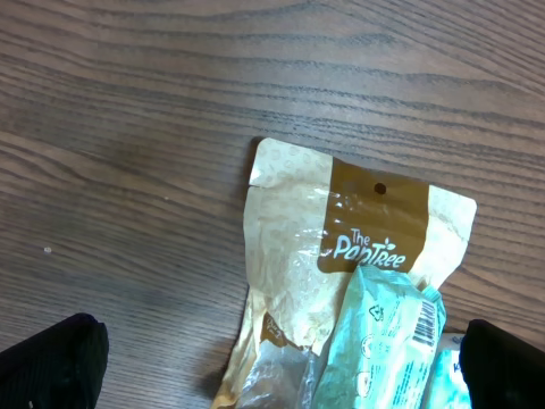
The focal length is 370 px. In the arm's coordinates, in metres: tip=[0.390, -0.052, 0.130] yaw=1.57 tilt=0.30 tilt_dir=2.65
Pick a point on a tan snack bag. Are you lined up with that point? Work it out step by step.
Tan snack bag: pixel (338, 216)
Spot straight below the gripper: (250, 230)
Gap right in the picture ≈ 0.048 m
Gap up in the picture ≈ 0.008 m
Picture right, in the arm's axes = (cos(yaw), sin(yaw)) = (cos(1.57), sin(1.57)) = (0.001, 1.000)
Picture up, in the arm's axes = (-sin(yaw), cos(yaw)) = (-1.000, 0.001)
Move = gap right · picture right + gap up · picture up = 0.048 · (0.001, 1.000) + 0.008 · (-1.000, 0.001) = (-0.008, 0.048) m
Target = tip + move = (0.390, -0.052) + (-0.008, 0.048) = (0.382, -0.004) m
Length of the move = √((-0.008)² + 0.048²) = 0.049 m
Lined up (within 0.02 m)? 0.049 ≥ 0.02, so no
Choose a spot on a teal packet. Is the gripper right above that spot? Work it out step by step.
Teal packet: pixel (386, 334)
Spot straight below the gripper: (250, 230)
Gap right in the picture ≈ 0.073 m
Gap up in the picture ≈ -0.055 m
Picture right, in the arm's axes = (cos(yaw), sin(yaw)) = (cos(1.57), sin(1.57)) = (0.001, 1.000)
Picture up, in the arm's axes = (-sin(yaw), cos(yaw)) = (-1.000, 0.001)
Move = gap right · picture right + gap up · picture up = 0.073 · (0.001, 1.000) + (-0.055) · (-1.000, 0.001) = (0.055, 0.073) m
Target = tip + move = (0.390, -0.052) + (0.055, 0.073) = (0.445, 0.021) m
Length of the move = √(0.055² + 0.073²) = 0.091 m
Lined up (within 0.02 m)? 0.091 ≥ 0.02, so no
